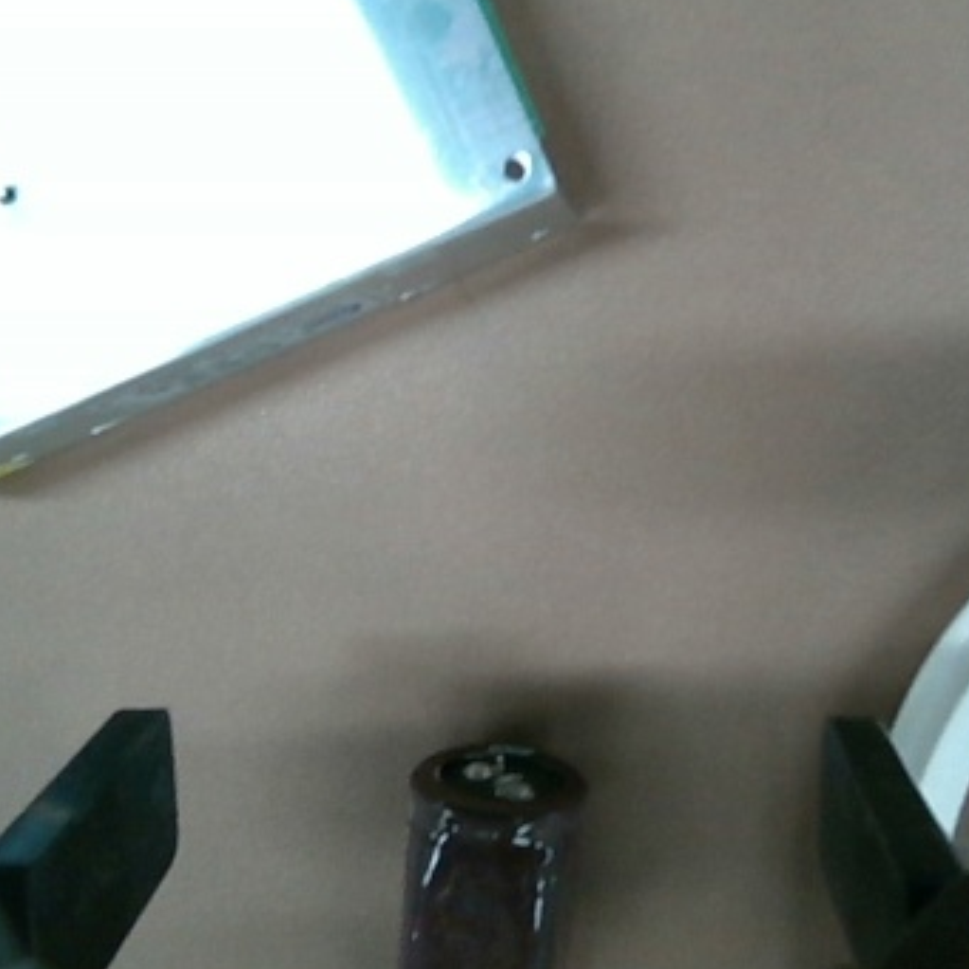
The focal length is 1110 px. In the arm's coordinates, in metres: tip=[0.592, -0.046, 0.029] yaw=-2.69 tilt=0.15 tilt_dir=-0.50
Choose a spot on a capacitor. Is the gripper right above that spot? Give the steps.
Capacitor: pixel (484, 882)
Spot straight below the gripper: (528, 706)
Gap right in the picture ≈ -0.005 m
Gap up in the picture ≈ -0.021 m
Picture right, in the arm's axes = (cos(yaw), sin(yaw)) = (cos(-2.69), sin(-2.69)) = (-0.900, -0.436)
Picture up, in the arm's axes = (-sin(yaw), cos(yaw)) = (0.436, -0.900)
Move = gap right × picture right + gap up × picture up = -0.005 × (-0.900, -0.436) + (-0.021) × (0.436, -0.900) = (-0.005, 0.021) m
Target = tip + move = (0.592, -0.046) + (-0.005, 0.021) = (0.587, -0.025) m
Length of the move = √((-0.005)² + 0.021²) = 0.022 m
Lined up (within 0.02 m)? 0.022 ≥ 0.02, so no
